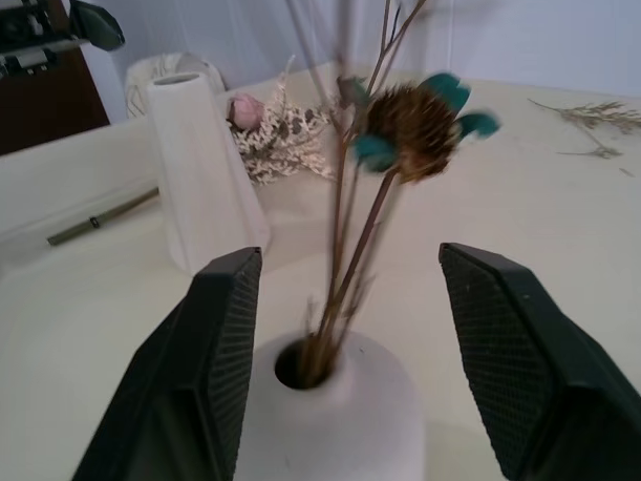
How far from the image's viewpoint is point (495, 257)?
0.087 m

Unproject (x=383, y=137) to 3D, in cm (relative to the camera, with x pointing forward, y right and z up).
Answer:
(10.1, 1.5, 2.5)

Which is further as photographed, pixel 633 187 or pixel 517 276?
pixel 633 187

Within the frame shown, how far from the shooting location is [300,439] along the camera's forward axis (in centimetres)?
11.6

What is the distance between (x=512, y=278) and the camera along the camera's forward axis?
7.5cm

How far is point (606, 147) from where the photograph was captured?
439 millimetres

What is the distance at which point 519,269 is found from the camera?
0.258ft

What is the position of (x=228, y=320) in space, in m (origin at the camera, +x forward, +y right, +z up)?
(0.070, -0.015, -0.013)

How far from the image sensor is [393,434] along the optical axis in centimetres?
12.0

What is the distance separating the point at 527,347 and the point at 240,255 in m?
0.066

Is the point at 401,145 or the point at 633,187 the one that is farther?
the point at 633,187

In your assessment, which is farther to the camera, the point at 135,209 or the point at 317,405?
the point at 135,209

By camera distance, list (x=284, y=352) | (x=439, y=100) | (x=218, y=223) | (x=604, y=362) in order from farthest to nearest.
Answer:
(x=218, y=223) → (x=284, y=352) → (x=439, y=100) → (x=604, y=362)

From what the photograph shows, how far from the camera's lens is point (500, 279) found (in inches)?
2.97

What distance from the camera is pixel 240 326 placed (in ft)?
0.257

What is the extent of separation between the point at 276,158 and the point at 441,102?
0.366 metres

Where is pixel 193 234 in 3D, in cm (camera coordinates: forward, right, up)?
(29.9, -9.1, 0.4)

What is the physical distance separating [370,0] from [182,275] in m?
0.700

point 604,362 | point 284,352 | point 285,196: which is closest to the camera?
point 604,362

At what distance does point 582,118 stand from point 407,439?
1.751 ft

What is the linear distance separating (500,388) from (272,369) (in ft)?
0.233

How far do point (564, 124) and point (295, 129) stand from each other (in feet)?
1.082

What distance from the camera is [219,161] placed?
0.945 feet
